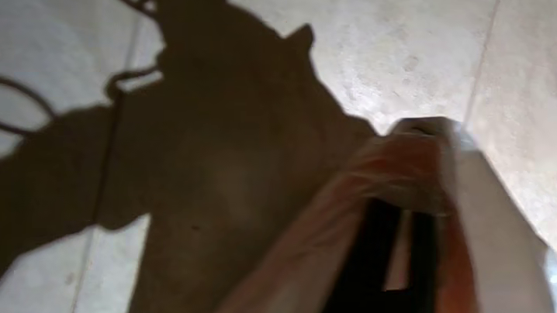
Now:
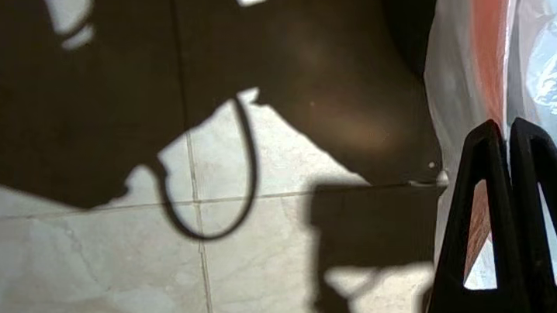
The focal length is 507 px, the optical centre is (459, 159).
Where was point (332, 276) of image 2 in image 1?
out of view
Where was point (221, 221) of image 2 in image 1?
out of view
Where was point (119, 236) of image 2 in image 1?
out of view
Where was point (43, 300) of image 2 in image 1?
out of view
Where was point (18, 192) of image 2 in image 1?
out of view
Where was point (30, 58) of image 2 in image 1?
out of view
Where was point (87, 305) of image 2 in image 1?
out of view
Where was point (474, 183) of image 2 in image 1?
on the gripper
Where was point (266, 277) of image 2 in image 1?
out of view
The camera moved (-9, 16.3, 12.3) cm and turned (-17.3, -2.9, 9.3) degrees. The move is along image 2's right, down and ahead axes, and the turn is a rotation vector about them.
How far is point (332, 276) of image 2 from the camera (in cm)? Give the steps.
Same point in image 1: out of view, so can't triangulate
Depth: about 47.1 cm
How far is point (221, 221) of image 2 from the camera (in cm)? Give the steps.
Same point in image 1: out of view, so can't triangulate
Depth: about 41.5 cm
